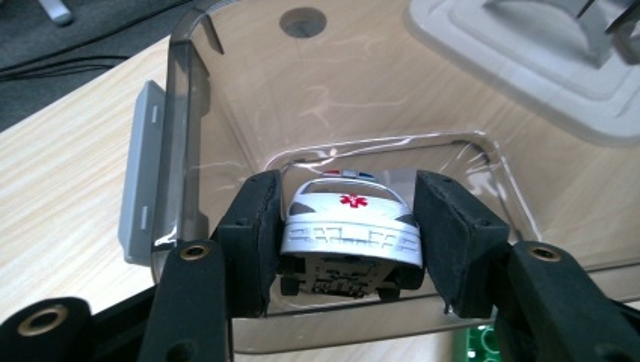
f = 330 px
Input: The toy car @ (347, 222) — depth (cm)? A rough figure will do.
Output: 9 centimetres
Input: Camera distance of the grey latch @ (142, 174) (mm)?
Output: 139 millimetres
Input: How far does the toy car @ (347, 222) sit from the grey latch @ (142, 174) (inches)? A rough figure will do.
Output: 4 inches
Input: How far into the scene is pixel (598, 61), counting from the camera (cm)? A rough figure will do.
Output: 30 centimetres
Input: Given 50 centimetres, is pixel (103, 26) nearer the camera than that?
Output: no
